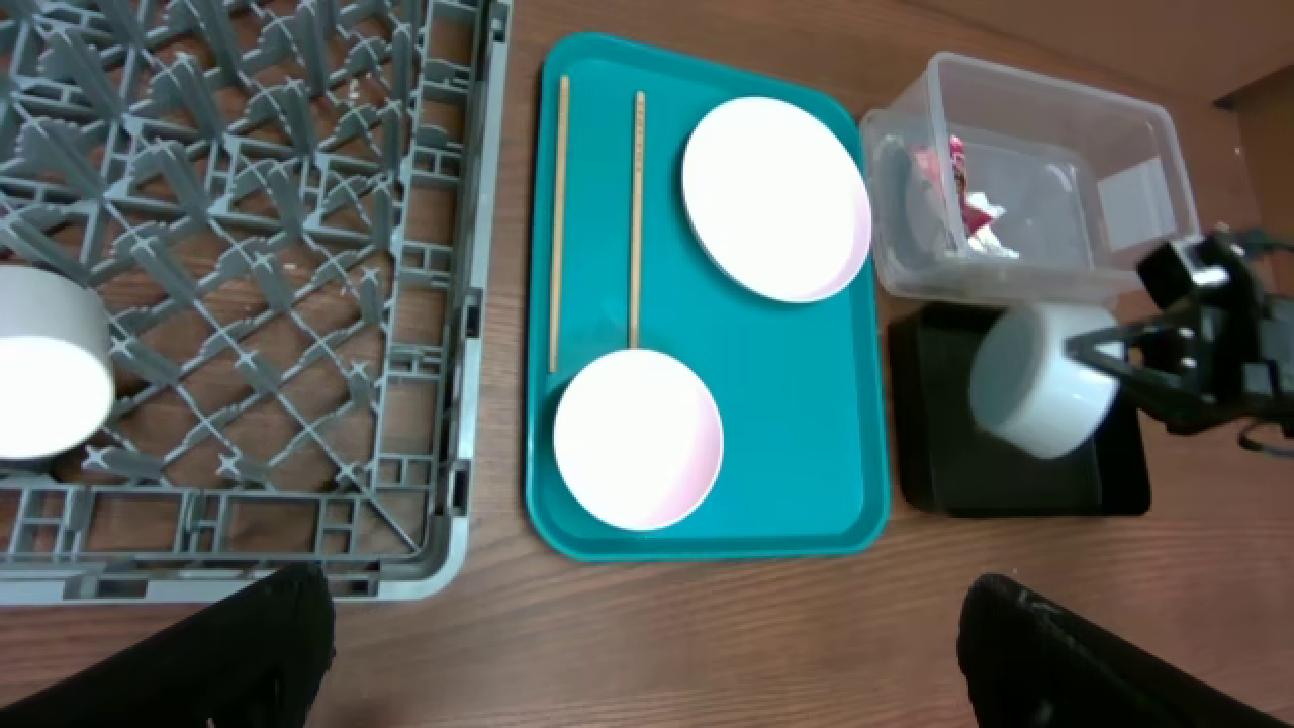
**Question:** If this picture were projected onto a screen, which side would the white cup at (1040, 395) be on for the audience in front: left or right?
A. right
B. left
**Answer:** A

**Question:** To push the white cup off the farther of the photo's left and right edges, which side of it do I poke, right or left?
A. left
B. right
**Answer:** B

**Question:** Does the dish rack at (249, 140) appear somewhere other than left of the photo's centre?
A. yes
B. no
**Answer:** B

